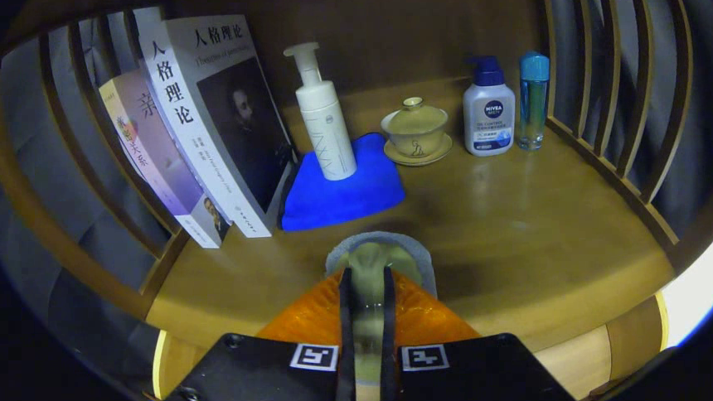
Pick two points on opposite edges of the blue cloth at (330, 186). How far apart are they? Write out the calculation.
Actual span ≈ 12.6 cm
Endpoints: (286, 201), (395, 165)
Span in pixels = √((395 − 286)² + (201 − 165)²) = 115 px
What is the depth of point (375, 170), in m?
0.300
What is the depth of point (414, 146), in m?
0.298
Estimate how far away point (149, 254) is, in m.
0.220
